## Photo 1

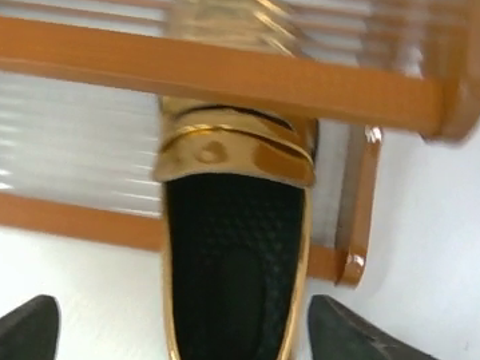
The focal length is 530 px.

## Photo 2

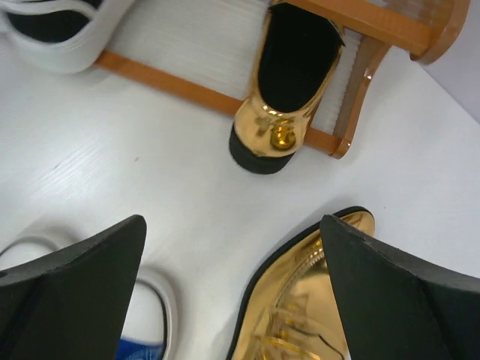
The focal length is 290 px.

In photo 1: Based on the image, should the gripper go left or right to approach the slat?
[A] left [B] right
A
